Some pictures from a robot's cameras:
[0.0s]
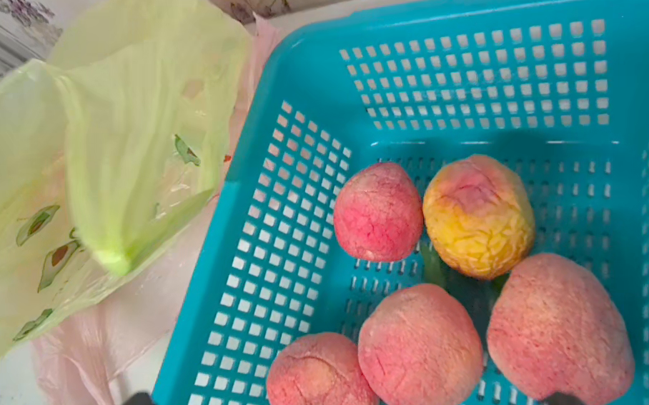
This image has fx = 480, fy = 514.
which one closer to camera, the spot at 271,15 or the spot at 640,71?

the spot at 640,71

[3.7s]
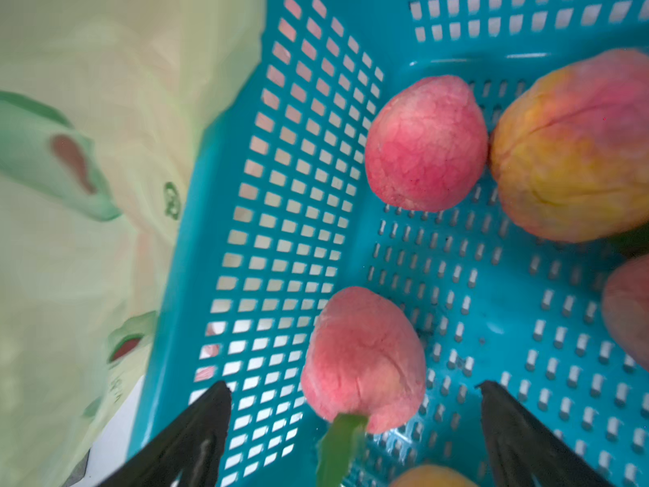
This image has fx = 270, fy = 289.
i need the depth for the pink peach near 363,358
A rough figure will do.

~12cm

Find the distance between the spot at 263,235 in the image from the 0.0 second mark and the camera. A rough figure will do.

~33cm

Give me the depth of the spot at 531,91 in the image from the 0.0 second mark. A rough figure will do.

~30cm

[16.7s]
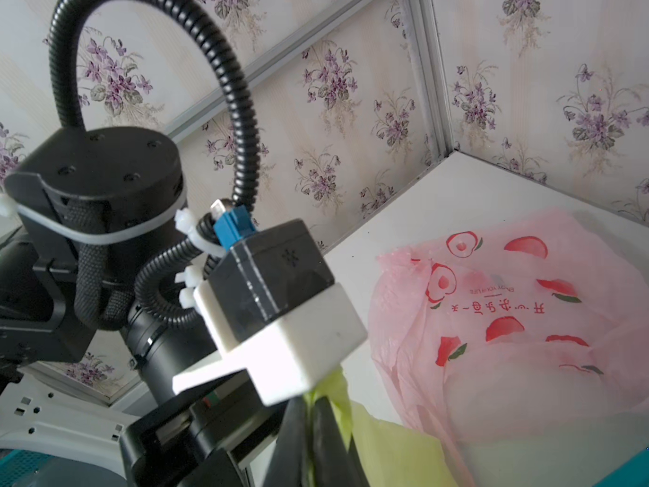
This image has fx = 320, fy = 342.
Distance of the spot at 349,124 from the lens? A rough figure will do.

~70cm

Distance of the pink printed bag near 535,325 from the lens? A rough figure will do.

~49cm

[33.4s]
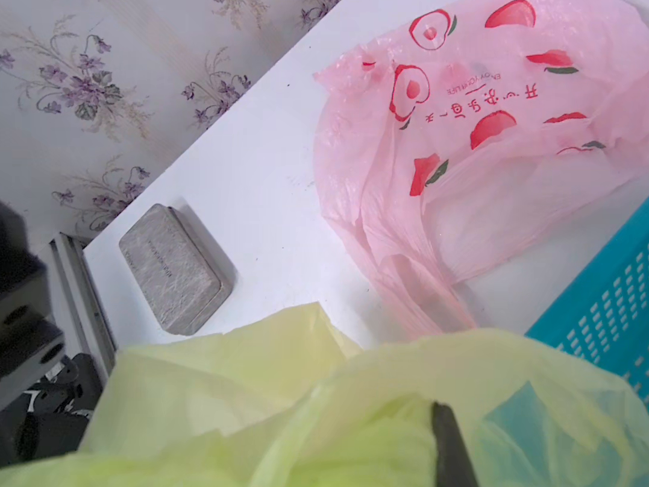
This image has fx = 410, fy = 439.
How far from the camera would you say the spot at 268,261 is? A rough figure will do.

~48cm

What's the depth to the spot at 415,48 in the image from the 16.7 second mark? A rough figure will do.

~67cm

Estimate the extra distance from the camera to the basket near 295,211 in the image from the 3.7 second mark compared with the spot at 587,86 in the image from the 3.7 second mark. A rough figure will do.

~7cm

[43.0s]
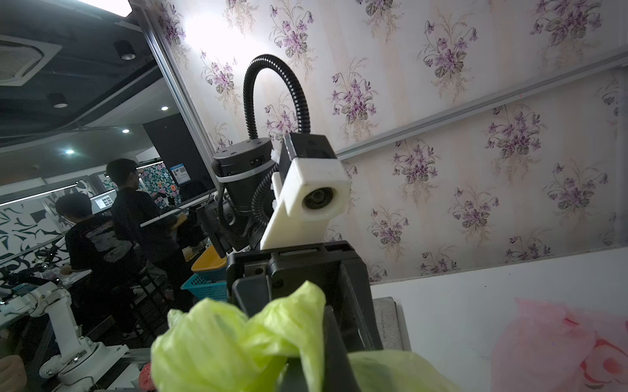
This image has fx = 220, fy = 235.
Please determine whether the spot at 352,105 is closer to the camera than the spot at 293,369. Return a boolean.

false

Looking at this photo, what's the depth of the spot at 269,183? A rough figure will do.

~19cm

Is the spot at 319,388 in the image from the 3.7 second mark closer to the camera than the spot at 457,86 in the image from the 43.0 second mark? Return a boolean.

true

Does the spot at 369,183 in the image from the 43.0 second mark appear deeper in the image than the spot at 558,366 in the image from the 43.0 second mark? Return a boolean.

true

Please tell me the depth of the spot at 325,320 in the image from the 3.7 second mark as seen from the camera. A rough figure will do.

~14cm

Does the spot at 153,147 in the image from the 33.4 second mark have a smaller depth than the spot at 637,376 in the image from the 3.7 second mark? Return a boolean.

false

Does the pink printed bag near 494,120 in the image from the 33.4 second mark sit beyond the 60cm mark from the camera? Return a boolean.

false

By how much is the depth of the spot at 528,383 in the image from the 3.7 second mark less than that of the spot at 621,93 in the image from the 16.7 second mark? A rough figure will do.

34cm

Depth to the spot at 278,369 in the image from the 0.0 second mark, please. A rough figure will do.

~29cm

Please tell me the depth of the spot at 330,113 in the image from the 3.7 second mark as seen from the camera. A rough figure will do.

~16cm

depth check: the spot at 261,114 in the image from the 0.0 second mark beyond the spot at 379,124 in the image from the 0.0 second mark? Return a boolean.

false

